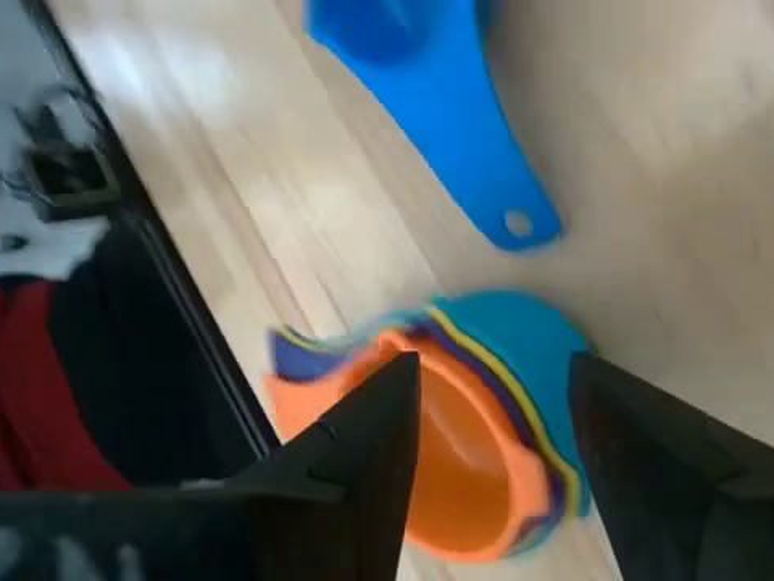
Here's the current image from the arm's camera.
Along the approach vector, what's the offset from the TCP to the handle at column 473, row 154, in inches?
About 3.2 inches
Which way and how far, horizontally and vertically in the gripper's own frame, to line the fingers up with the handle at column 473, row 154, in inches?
Left 0.2 inches; up 1.4 inches
